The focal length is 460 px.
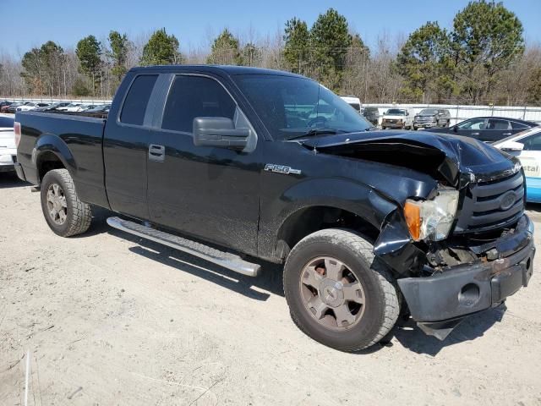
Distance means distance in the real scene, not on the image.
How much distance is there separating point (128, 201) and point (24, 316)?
1434 millimetres

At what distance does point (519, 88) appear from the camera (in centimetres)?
4916

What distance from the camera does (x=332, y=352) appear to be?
3326 mm

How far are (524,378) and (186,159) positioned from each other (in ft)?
9.85

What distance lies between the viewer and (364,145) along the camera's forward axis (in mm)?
3113

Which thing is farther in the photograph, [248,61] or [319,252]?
[248,61]

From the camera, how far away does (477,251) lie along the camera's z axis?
311cm

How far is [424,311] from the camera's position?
9.32ft

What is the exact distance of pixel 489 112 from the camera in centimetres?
3825

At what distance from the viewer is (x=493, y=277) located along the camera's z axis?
2980 mm

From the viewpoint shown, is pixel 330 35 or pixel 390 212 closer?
pixel 390 212

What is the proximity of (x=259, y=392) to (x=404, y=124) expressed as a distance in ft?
107

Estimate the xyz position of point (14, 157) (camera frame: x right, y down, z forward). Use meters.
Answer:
(-5.13, -0.91, 9.31)

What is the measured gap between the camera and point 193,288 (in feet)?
14.4

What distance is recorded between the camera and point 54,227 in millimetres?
5863

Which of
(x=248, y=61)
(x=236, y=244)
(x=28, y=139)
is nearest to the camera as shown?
(x=236, y=244)

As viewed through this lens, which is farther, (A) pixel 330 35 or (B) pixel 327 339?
(A) pixel 330 35

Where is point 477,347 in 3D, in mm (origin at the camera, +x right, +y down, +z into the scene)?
(1526, 1064, 3428)

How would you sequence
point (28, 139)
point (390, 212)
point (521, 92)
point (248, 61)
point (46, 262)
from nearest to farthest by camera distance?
point (390, 212) < point (46, 262) < point (28, 139) < point (521, 92) < point (248, 61)

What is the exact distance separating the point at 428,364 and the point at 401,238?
105 cm

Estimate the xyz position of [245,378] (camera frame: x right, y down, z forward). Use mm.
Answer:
(-162, 1142, 3021)

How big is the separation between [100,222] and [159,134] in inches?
109

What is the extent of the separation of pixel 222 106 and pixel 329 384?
233 cm
